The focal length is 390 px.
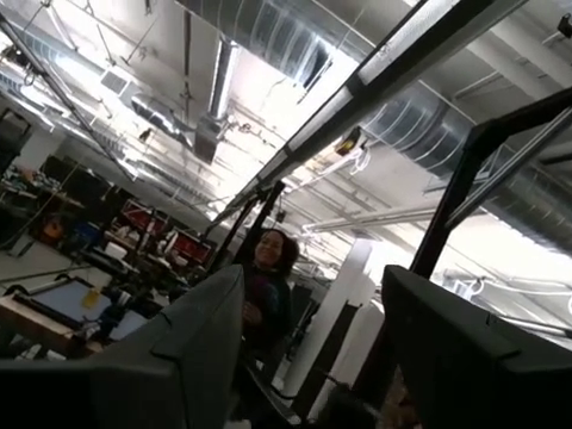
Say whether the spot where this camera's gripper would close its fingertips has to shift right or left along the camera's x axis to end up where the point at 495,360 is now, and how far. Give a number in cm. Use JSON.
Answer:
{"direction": "right", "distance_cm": 2.3}

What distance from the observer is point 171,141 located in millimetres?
5604

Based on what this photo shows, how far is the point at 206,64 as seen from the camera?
4.02 meters

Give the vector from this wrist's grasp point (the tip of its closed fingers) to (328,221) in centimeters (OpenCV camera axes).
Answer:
(59.5, 7.5, 544.4)

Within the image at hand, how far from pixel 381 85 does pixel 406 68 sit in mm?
171

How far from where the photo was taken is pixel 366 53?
2.26m

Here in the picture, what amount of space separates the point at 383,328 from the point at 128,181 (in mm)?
5571

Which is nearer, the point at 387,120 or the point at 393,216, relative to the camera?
the point at 387,120

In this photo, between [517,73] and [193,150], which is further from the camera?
[193,150]

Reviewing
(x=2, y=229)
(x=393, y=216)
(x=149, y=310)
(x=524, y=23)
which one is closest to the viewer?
(x=524, y=23)

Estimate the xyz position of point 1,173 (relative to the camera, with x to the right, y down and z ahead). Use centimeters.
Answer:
(-370.6, -53.6, 495.4)

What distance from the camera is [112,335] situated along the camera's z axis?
5.651ft

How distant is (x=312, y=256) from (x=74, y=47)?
4240 millimetres

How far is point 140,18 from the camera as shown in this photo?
3755 millimetres

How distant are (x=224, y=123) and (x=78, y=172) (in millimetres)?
2557

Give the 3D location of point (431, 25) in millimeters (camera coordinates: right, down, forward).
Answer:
(495, -640, 1309)

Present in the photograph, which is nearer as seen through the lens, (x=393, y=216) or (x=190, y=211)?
(x=393, y=216)

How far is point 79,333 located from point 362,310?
9.762ft

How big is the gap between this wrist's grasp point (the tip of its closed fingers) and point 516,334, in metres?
0.05

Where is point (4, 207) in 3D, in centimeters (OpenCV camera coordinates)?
(-375.7, -8.7, 506.2)

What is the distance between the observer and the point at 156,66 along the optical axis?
4582mm

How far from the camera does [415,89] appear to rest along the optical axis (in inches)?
93.79

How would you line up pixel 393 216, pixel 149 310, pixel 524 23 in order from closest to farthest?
pixel 524 23, pixel 149 310, pixel 393 216

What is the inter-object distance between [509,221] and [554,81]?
39.58 inches

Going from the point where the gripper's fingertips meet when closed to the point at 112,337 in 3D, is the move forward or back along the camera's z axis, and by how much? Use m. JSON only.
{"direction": "forward", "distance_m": 1.585}

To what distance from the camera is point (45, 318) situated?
60.48 inches

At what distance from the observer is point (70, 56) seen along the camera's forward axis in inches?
187.50
